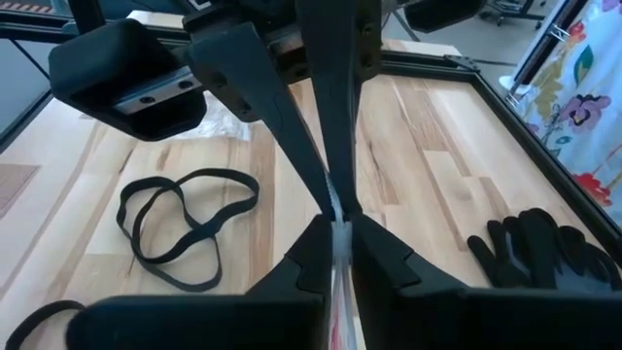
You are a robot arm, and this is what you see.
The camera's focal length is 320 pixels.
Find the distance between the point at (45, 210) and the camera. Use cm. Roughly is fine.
32cm
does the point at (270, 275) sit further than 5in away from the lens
nope
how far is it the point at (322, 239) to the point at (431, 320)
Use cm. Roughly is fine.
4cm
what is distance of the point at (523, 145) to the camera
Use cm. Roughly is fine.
52cm
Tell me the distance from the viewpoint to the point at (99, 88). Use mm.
130mm
